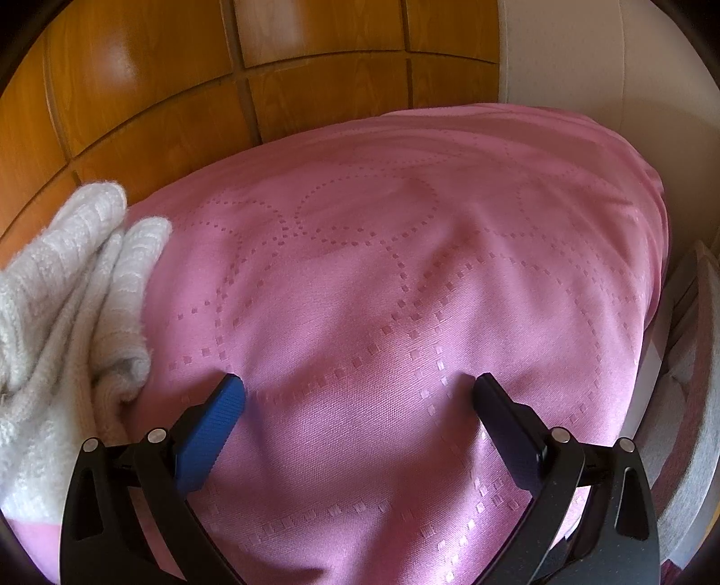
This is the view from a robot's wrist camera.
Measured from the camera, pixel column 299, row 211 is 18 centimeters away.
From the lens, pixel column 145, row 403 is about 10 centimeters away.
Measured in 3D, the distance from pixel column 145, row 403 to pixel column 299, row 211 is 15 centimeters.
